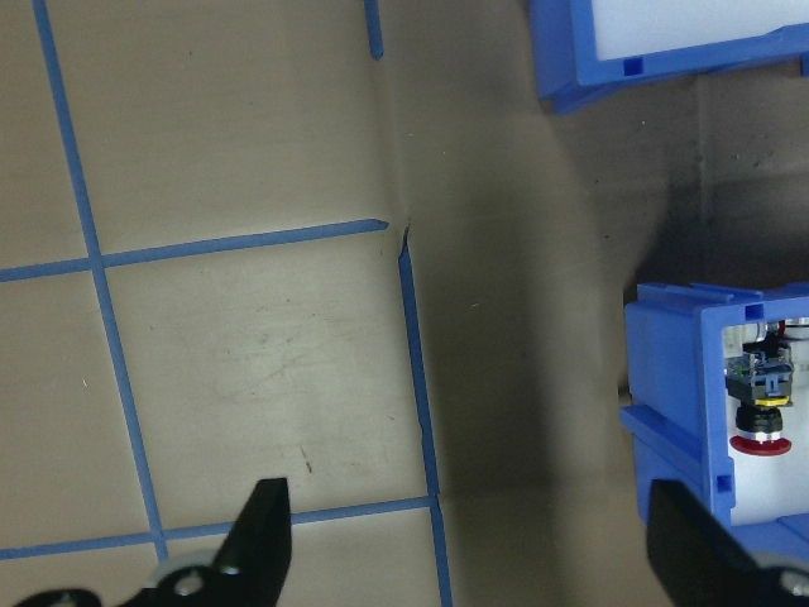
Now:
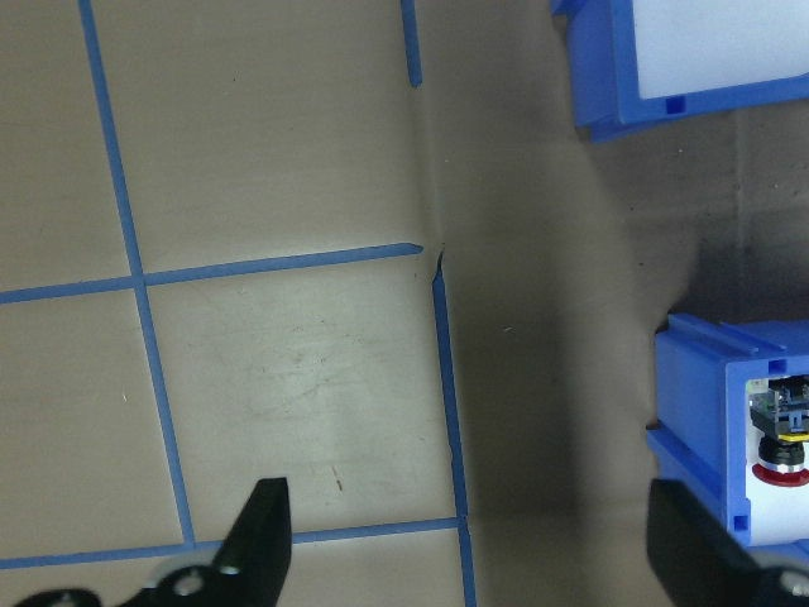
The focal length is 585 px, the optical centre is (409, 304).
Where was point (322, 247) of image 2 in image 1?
[286, 224]
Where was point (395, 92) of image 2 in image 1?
[356, 65]
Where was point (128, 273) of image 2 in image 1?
[85, 255]
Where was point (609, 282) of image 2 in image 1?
[576, 255]
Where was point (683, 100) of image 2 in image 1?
[641, 61]
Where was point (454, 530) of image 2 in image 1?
[426, 509]
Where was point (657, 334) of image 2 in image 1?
[627, 305]
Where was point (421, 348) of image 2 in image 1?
[389, 326]
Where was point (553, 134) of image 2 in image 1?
[516, 107]
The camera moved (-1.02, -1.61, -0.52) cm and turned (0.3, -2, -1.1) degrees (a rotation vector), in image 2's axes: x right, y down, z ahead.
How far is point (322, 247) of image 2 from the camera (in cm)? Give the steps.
Match in image 1: (286, 224)
Lens distortion: small
Without the rotation = (286, 224) rotated by (-0.3, 2, 1.1) degrees = (309, 226)
Shift in y = 226 - 247 = -21 px
Pixels from centre = 226 - 304 = -78 px
Depth = (focal length * move down - pixels from centre * move ahead) / shift = (585 * (-1.61) - (-78) * (-0.52)) / (-21) = (-941.85 - 40.56) / (-21) = -982.41 / (-21) = 46.8 cm
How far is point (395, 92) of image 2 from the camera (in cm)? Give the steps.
Match in image 1: (356, 65)
Lens distortion: small
Without the rotation = (356, 65) rotated by (-0.3, 2, 1.1) degrees = (381, 68)
Shift in y = 68 - 92 = -24 px
Pixels from centre = 68 - 304 = -236 px
Depth = (focal length * move down - pixels from centre * move ahead) / shift = (585 * (-1.61) - (-236) * (-0.52)) / (-24) = (-941.85 - 122.72) / (-24) = -1064.57 / (-24) = 44.4 cm
